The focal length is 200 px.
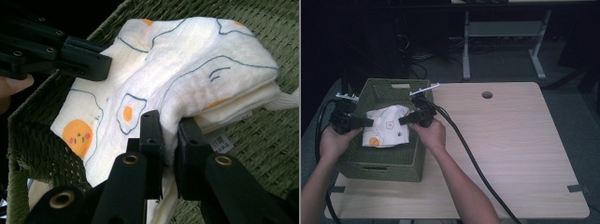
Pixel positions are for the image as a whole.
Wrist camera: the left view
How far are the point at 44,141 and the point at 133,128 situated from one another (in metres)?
0.193

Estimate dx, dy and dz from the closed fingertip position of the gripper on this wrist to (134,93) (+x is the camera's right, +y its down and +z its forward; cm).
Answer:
(-1.8, -2.2, 3.9)

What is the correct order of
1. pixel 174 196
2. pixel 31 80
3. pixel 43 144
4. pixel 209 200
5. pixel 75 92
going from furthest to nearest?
pixel 43 144 → pixel 75 92 → pixel 31 80 → pixel 174 196 → pixel 209 200

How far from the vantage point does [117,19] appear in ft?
0.808

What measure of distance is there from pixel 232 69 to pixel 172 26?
2.93 inches

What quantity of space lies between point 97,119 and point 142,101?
0.060m

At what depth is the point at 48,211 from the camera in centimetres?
4.9

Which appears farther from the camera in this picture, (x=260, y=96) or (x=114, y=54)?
(x=114, y=54)

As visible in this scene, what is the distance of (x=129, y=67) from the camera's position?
0.571ft

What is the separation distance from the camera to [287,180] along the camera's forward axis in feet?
0.577

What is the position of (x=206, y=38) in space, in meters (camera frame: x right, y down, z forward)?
(0.033, -0.043, 0.120)

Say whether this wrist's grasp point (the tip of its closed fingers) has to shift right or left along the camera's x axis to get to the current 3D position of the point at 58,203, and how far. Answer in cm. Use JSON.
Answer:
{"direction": "left", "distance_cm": 3.0}

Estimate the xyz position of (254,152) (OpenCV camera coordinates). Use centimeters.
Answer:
(10.2, 4.0, 19.9)

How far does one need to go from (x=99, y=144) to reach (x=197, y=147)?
11.5 centimetres

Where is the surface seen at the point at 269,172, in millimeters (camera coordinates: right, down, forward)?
(109, 55, 185)

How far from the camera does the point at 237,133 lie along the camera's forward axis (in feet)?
0.710

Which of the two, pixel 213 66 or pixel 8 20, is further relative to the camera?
pixel 8 20

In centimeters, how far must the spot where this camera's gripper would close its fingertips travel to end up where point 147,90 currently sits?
3.9

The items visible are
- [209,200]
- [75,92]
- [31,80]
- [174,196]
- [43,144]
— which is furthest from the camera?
[43,144]

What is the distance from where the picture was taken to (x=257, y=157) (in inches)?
7.73

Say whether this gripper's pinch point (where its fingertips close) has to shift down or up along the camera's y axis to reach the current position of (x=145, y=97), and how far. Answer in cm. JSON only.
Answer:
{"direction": "up", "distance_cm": 1.9}

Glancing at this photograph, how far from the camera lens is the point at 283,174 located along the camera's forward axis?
17.9 cm

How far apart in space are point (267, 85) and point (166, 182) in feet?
0.217

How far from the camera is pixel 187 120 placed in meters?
0.096

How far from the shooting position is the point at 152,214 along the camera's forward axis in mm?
91

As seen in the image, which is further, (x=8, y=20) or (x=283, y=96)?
(x=8, y=20)

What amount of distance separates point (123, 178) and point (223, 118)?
0.064m
